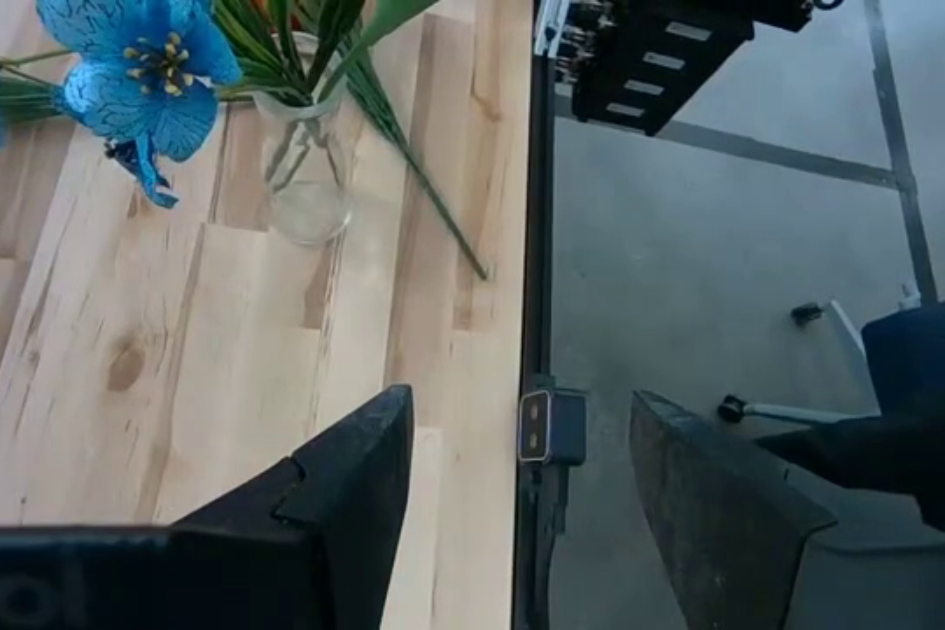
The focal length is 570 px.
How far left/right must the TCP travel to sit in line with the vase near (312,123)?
9.3 centimeters to the left

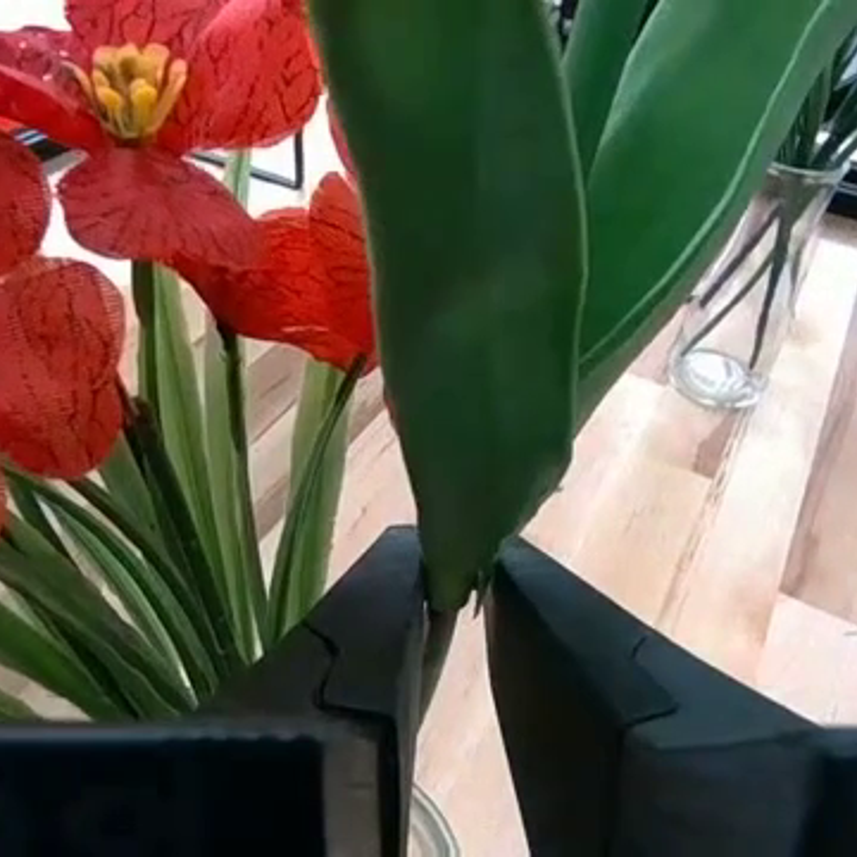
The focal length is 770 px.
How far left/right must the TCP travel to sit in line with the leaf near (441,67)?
0.6 centimeters to the left

